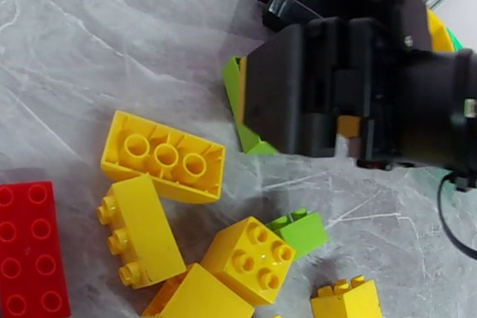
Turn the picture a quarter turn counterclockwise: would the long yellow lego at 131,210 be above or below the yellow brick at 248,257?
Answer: below
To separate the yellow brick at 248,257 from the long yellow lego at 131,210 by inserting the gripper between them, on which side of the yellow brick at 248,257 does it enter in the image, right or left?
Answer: left
